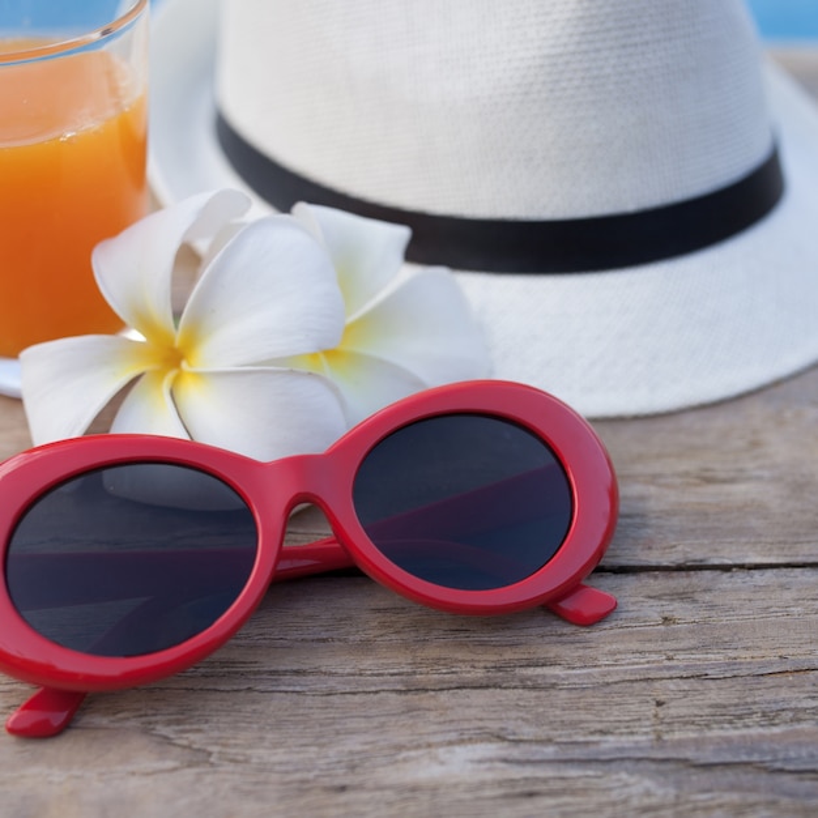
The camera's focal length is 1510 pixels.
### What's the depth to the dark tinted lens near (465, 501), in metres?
It's about 0.34 m away.

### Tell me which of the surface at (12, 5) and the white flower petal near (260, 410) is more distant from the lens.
I think the surface at (12, 5).

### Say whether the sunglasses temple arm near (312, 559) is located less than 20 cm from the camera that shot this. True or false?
False.

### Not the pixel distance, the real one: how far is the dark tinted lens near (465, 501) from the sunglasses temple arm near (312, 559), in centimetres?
Roughly 4 cm in a straight line.

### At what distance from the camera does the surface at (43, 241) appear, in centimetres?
Its depth is about 37 cm.

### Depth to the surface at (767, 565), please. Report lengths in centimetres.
It's about 36 cm away.

